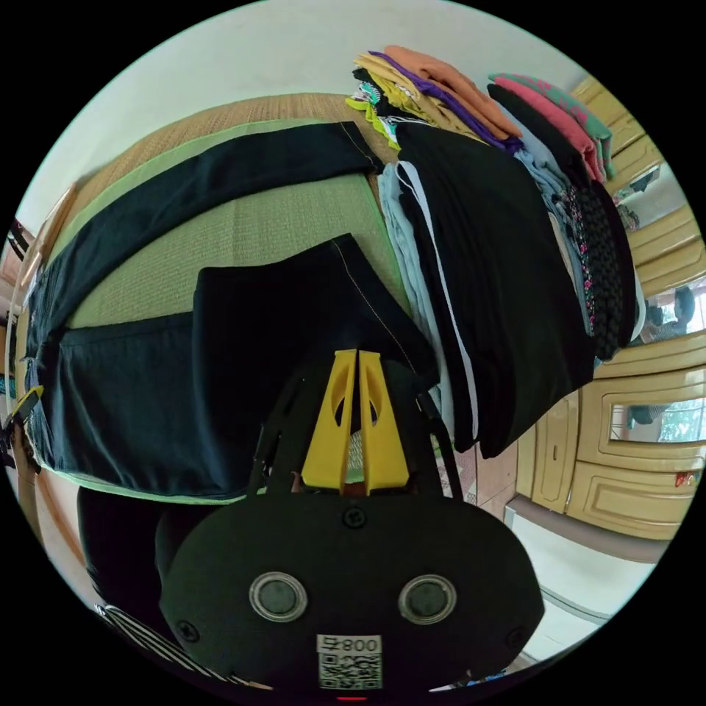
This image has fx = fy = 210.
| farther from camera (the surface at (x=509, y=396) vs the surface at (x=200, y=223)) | The surface at (x=200, y=223) |
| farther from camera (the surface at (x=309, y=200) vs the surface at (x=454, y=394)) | The surface at (x=309, y=200) |
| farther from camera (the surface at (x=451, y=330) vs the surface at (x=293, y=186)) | The surface at (x=293, y=186) |
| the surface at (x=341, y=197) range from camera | 11.2 inches |
